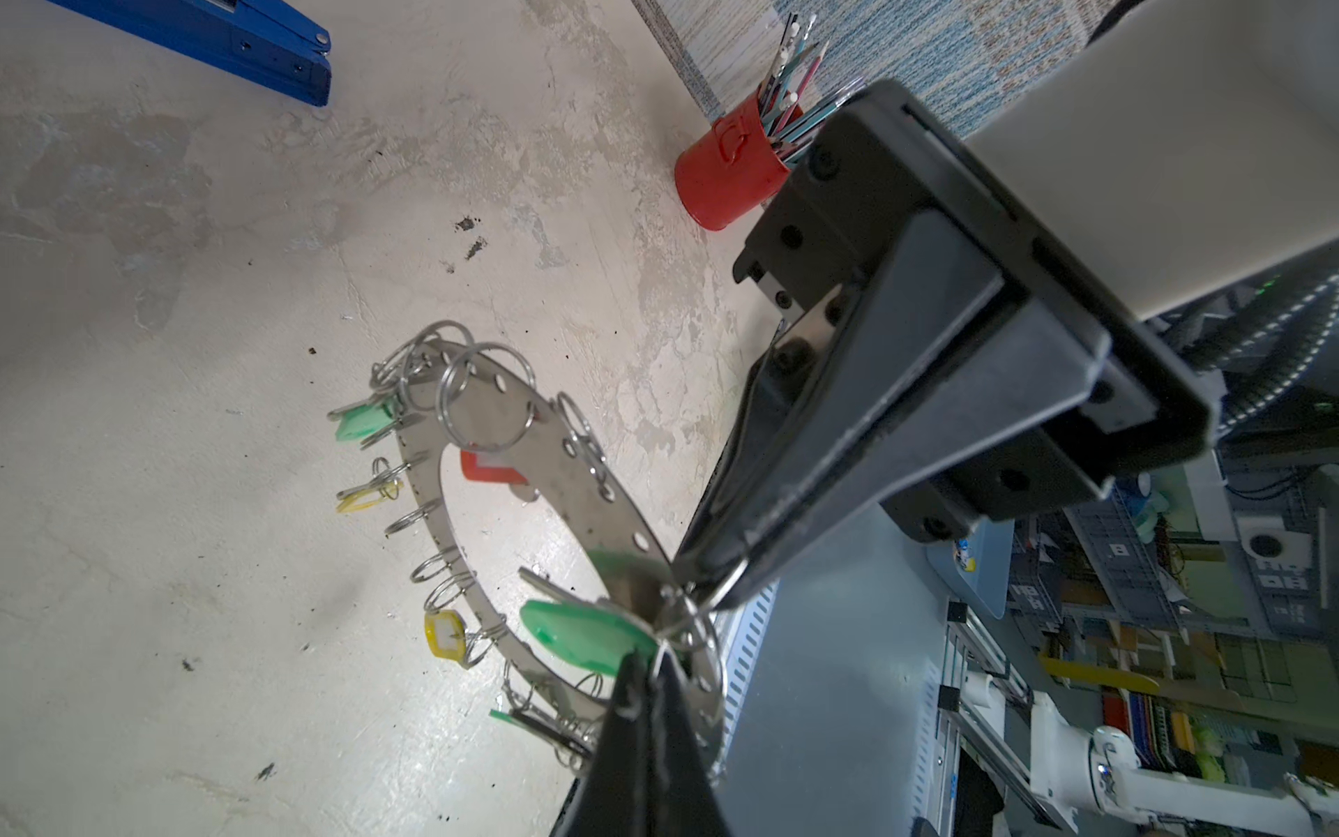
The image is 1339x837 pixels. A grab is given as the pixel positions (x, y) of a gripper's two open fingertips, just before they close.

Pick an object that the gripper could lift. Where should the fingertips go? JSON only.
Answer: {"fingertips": [[399, 644], [471, 612]]}

